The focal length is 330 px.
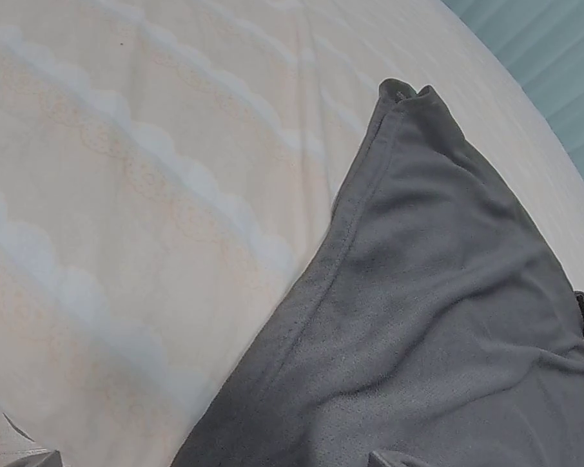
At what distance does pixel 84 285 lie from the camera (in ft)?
0.350

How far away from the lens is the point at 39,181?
0.112 m

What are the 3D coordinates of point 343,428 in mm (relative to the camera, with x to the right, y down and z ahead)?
(26, 83, 132)

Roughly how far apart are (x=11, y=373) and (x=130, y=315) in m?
0.053

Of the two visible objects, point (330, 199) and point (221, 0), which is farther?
point (221, 0)

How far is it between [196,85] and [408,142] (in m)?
0.173

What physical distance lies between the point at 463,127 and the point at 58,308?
451mm

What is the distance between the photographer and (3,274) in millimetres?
93

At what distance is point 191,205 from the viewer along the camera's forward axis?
0.480 ft

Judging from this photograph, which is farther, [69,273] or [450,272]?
[450,272]

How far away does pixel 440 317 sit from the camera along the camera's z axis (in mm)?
199

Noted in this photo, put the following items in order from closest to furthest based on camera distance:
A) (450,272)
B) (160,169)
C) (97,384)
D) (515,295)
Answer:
(97,384) → (160,169) → (450,272) → (515,295)

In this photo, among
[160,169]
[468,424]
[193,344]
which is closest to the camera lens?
[193,344]

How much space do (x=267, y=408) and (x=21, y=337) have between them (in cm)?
9.9

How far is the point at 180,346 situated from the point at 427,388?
133 mm

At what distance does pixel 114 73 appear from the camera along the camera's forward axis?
15.8cm

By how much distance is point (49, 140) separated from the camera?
122 millimetres

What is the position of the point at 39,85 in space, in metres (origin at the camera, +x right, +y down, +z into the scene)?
(-0.117, -0.079, 0.131)

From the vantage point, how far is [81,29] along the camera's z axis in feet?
0.535

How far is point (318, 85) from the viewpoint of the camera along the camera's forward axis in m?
0.244

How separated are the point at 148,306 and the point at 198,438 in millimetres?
54

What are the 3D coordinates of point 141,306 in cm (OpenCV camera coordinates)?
(-5.6, 2.7, 11.6)

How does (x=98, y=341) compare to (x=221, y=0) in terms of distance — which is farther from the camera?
(x=221, y=0)
